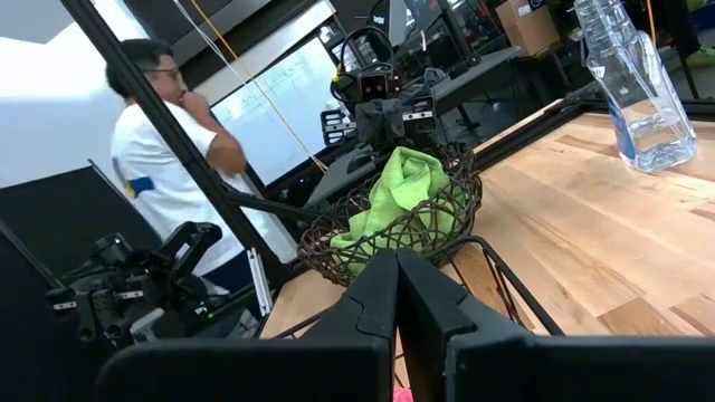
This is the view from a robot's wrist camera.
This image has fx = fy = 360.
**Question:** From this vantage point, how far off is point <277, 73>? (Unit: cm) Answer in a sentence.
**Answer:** The camera sees point <277, 73> at a depth of 322.1 centimeters.

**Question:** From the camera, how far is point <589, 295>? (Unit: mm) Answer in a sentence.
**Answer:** In camera coordinates, point <589, 295> has a depth of 323 millimeters.

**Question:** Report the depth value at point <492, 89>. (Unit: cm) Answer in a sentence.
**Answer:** From where the picture was taken, point <492, 89> is about 108.1 centimeters away.

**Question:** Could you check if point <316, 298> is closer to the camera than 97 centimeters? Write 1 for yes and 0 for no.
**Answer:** 1

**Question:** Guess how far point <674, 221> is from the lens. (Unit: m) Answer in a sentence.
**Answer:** From the viewpoint of this photo, point <674, 221> is 0.341 meters away.

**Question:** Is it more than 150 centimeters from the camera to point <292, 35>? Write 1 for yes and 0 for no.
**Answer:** 1

